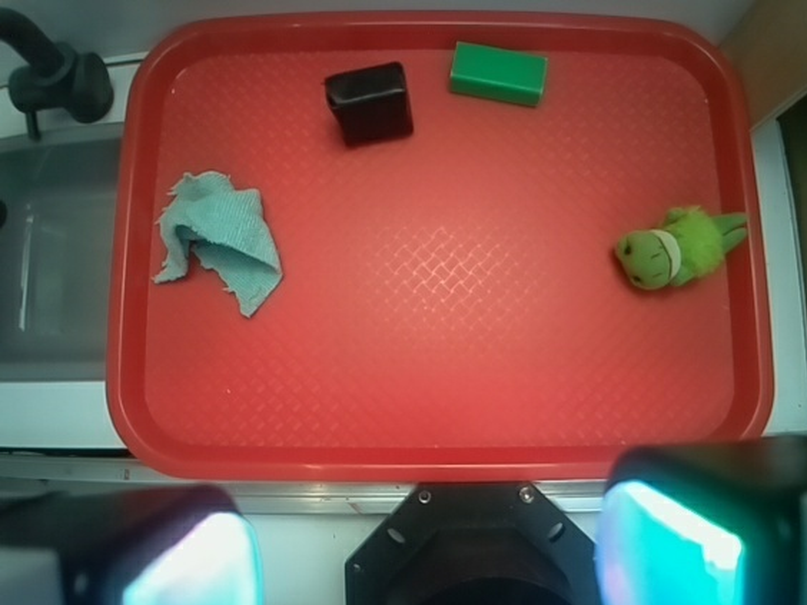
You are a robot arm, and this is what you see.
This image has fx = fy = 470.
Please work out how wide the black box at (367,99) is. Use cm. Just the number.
4.4
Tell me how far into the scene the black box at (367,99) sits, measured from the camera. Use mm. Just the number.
262
